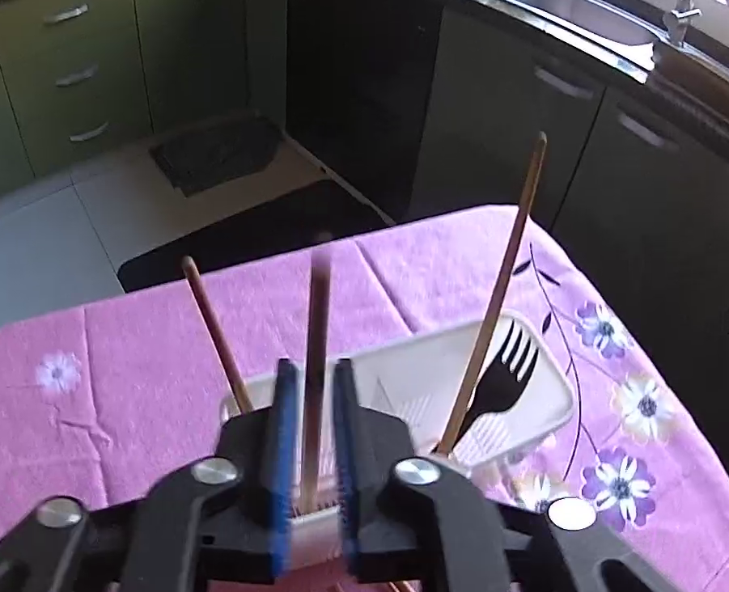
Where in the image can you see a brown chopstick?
(315, 339)

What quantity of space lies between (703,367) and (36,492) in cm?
105.8

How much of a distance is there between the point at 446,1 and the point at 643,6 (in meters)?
0.62

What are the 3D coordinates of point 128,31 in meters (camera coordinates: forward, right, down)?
(1.307, -0.749, -0.847)

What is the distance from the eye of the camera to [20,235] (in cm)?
137.9

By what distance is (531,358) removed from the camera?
0.738ft

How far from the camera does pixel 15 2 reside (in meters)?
0.98

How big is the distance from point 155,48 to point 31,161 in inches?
23.04

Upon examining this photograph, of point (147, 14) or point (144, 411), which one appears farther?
point (147, 14)

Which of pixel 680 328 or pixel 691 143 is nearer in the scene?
pixel 691 143

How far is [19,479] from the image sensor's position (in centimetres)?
28.6

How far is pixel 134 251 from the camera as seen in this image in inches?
54.89

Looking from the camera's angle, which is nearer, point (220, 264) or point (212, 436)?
point (212, 436)

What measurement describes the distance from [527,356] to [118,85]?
5.468 feet

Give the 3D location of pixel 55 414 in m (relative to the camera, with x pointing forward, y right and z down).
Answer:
(0.327, -0.237, 0.098)

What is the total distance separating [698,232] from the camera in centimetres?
72.8

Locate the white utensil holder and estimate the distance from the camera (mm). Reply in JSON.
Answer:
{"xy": [528, 403], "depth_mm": 211}

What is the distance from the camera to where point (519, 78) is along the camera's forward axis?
2.910ft

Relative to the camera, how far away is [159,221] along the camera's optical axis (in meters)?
1.49

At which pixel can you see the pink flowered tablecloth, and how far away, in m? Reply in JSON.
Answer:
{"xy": [124, 395], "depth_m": 0.348}
